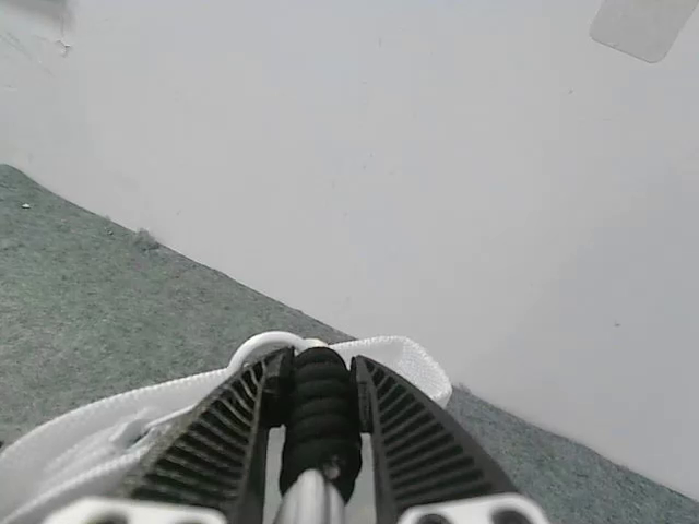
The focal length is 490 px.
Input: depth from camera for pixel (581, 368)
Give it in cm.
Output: Pixel (581, 368) is at a depth of 41.4 cm.
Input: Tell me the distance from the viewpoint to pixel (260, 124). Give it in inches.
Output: Relative to the camera, pixel (260, 124) sits at a depth of 17.5 in.
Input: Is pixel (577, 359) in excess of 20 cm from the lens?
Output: Yep
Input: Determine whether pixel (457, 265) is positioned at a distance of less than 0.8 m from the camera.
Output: Yep
